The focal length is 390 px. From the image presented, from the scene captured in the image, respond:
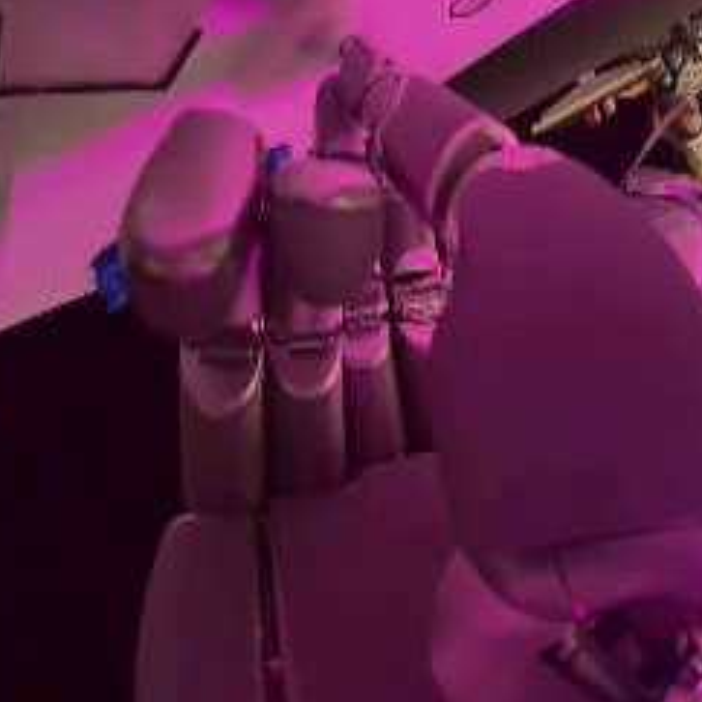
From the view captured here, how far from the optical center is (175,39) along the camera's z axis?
0.066 meters

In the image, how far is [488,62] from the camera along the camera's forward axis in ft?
0.727

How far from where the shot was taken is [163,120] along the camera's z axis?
120mm

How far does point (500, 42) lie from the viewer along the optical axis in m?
0.190

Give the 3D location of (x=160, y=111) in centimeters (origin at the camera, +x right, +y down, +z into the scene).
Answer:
(-6.7, -5.7, 11.5)

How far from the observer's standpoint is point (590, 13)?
195 mm

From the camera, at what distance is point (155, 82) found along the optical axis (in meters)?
0.073

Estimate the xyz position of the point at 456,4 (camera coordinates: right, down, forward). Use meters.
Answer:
(0.037, -0.110, 0.125)

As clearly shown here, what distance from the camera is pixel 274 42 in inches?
4.17

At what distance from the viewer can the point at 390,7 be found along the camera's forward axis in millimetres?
110

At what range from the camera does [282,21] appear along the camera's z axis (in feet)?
0.323

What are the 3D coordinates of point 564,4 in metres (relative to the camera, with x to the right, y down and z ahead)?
(0.121, -0.164, 0.167)
